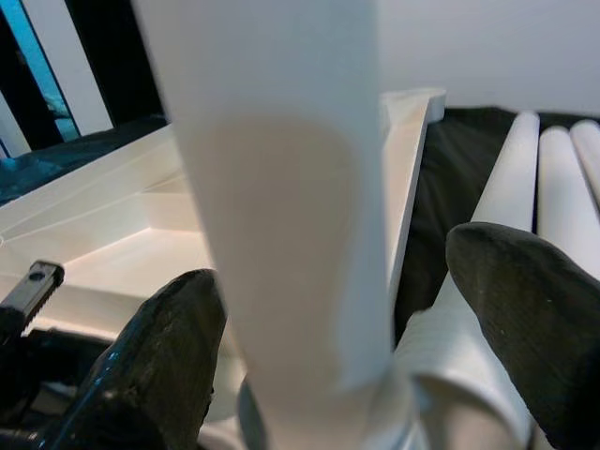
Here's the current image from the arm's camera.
Operator: I need to know if the spot at pixel (x=364, y=370) is closer than 7 cm to the camera. Return a boolean.
Robot: false
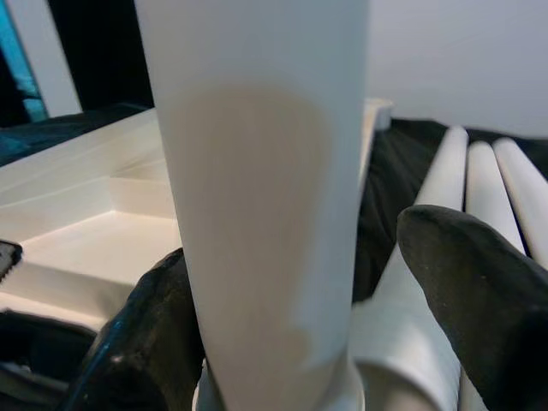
Operator: I need to know if the spot at pixel (x=207, y=178) is closer than 3.7 cm to the camera. Return a boolean.
Robot: false
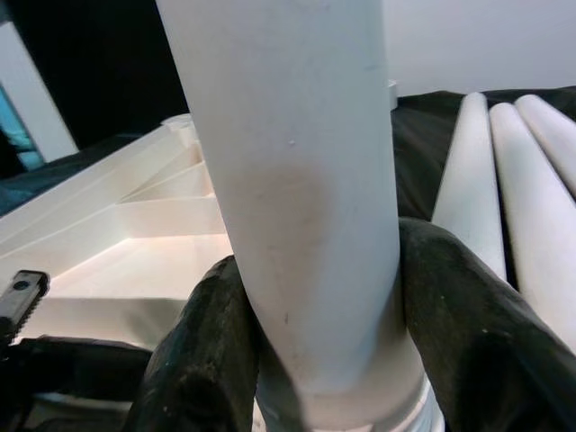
Operator: I need to know if the spot at pixel (x=326, y=320) is closer than 9 cm to the camera. Return a boolean.
Robot: true
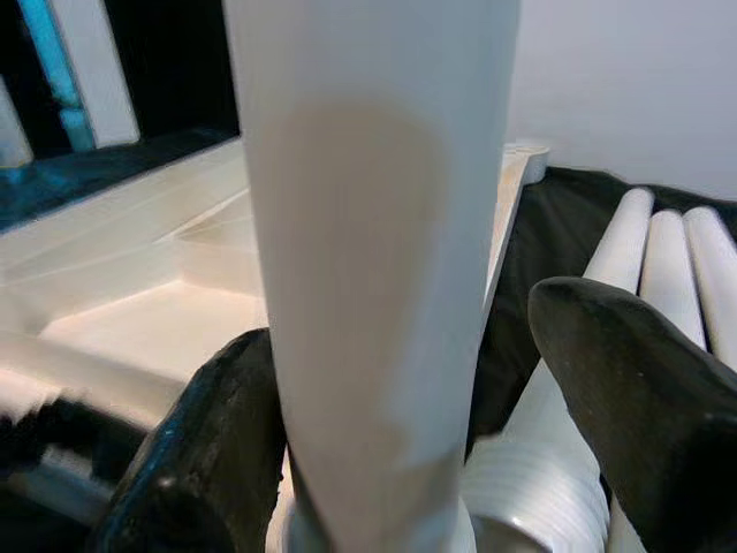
Operator: I need to know if the spot at pixel (x=323, y=169) is closer than 8 cm to the camera. Return a boolean.
Robot: true
